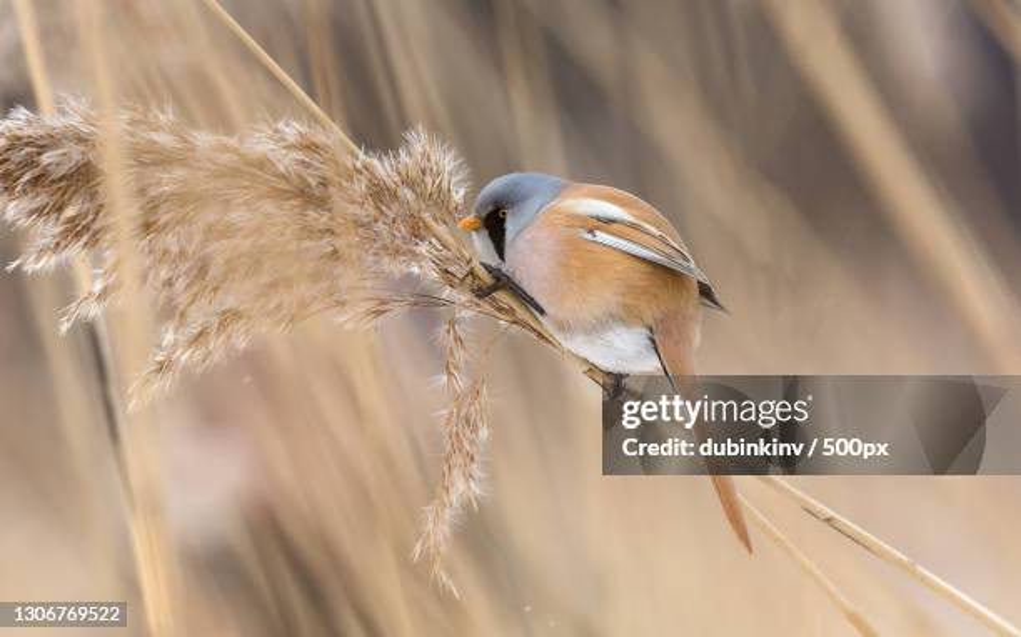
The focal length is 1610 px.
true distance the bearded reedling bird located at (599, 280) to the spot at (134, 62): 6 inches
measured depth of the bearded reedling bird: 19 inches
straight-line distance the spot at (933, 117) to the spot at (237, 79): 8 inches
the spot at (237, 79) depth (from camera): 19 inches
